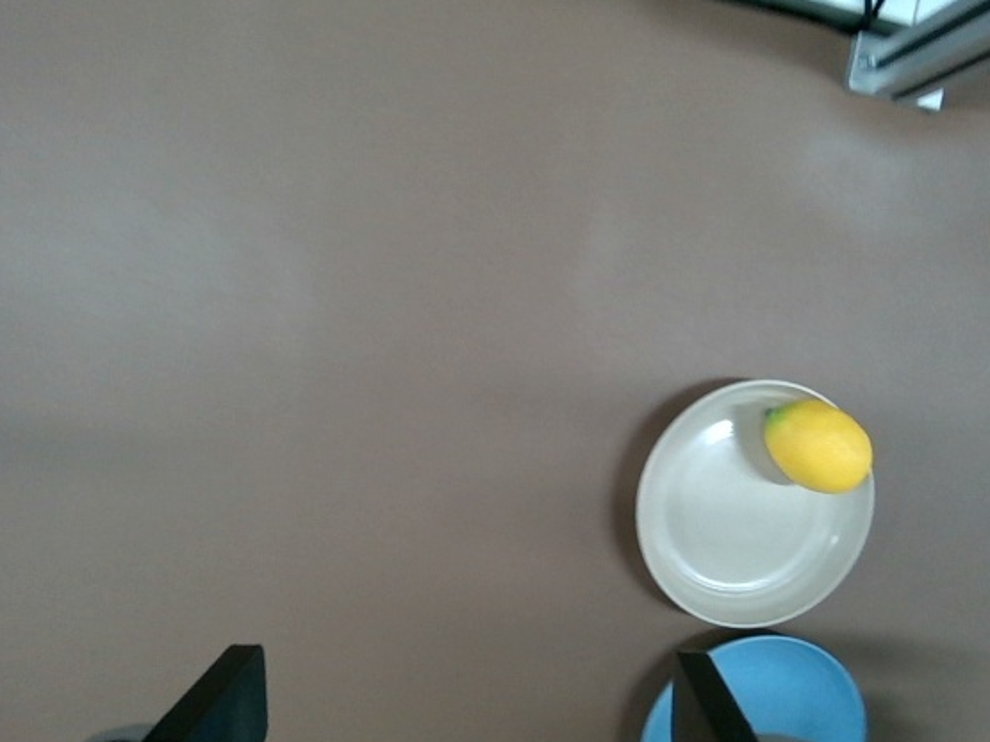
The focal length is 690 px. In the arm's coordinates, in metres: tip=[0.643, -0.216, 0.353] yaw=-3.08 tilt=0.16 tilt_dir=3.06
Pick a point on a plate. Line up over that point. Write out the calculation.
Plate: at (748, 548)
Going straight down, the gripper lands at: (424, 456)
Error right in the picture ~ 0.255 m
Error up in the picture ~ -0.087 m
Picture right, in the arm's axes = (cos(yaw), sin(yaw)) = (cos(-3.08), sin(-3.08)) = (-0.998, -0.062)
Picture up, in the arm's axes = (-sin(yaw), cos(yaw)) = (0.062, -0.998)
Move = error right * picture right + error up * picture up = 0.255 * (-0.998, -0.062) + (-0.087) * (0.062, -0.998) = (-0.260, 0.071) m
New position = tip + move = (0.643, -0.216) + (-0.260, 0.071) = (0.383, -0.145) m
Length of the move = sqrt((-0.260)**2 + 0.071**2) = 0.270 m
Lined up before the move (within 0.02 m)? 0.270 >= 0.02, so no
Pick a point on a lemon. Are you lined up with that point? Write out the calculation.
Lemon: at (816, 441)
Going straight down, the gripper lands at: (424, 456)
Error right in the picture ~ 0.279 m
Error up in the picture ~ 0.006 m
Picture right, in the arm's axes = (cos(yaw), sin(yaw)) = (cos(-3.08), sin(-3.08)) = (-0.998, -0.062)
Picture up, in the arm's axes = (-sin(yaw), cos(yaw)) = (0.062, -0.998)
Move = error right * picture right + error up * picture up = 0.279 * (-0.998, -0.062) + 0.006 * (0.062, -0.998) = (-0.278, -0.023) m
New position = tip + move = (0.643, -0.216) + (-0.278, -0.023) = (0.365, -0.239) m
Length of the move = sqrt((-0.278)**2 + (-0.023)**2) = 0.279 m
Lined up (within 0.02 m)? 0.279 >= 0.02, so no
